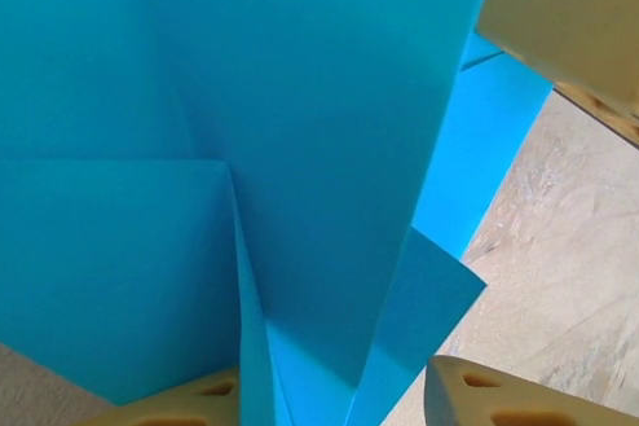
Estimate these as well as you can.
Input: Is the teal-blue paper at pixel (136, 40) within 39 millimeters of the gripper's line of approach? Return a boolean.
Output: False
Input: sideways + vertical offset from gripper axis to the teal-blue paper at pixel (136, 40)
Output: You'd move 32 millimeters to the left and 60 millimeters up.
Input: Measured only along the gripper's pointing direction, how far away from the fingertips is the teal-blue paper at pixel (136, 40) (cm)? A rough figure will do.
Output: ~1 centimeter.
